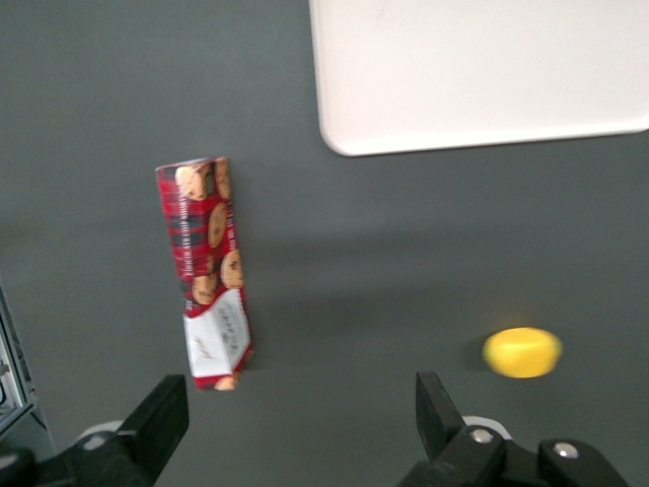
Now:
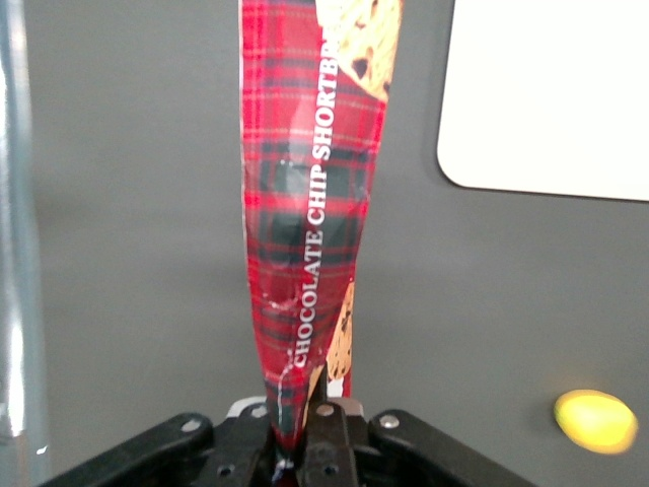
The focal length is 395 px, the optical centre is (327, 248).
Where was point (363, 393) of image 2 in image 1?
[306, 356]
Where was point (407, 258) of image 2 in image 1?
[319, 230]
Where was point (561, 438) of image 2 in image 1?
[500, 373]
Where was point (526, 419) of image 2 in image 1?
[464, 360]
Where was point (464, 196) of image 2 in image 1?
[360, 164]
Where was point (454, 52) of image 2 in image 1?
[322, 30]
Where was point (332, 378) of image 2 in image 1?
moved
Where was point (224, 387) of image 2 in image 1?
[183, 367]
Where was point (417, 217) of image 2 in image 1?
[320, 191]
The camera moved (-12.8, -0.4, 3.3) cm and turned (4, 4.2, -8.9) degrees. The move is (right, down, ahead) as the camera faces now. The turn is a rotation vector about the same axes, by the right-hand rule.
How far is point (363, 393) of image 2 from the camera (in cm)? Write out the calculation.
In image 1: (306, 356)
Lens distortion: small
With the camera's turn undone = (306, 356) rotated by (-4, -4.2, 8.9) degrees = (257, 380)
Shift in x = 257 - 363 = -106 px
Pixels from centre = 257 - 327 = -70 px
Depth = (focal length × move right - pixels from centre × move ahead) / shift = (395 × (-12.8) - (-70) × 3.3) / (-106) = (-5056 - (-231)) / (-106) = -4825 / (-106) = 45.5 cm
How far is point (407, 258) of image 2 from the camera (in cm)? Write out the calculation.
In image 1: (319, 230)
Lens distortion: small
With the camera's turn undone = (319, 230) rotated by (-4, -4.2, 8.9) degrees = (291, 254)
Shift in x = 291 - 407 = -116 px
Pixels from centre = 291 - 327 = -36 px
Depth = (focal length × move right - pixels from centre × move ahead) / shift = (395 × (-12.8) - (-36) × 3.3) / (-116) = (-5056 - (-118.8)) / (-116) = -4937.2 / (-116) = 42.6 cm
